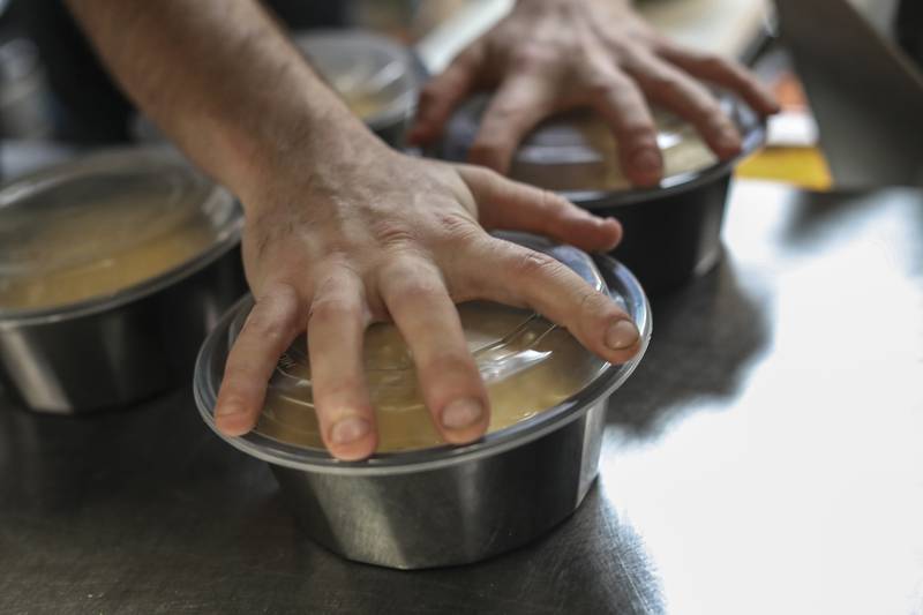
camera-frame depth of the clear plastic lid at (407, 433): 47.8 cm
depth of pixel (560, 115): 67.3 cm
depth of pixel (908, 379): 57.7 cm
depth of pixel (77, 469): 62.2 cm
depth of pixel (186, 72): 61.9 cm
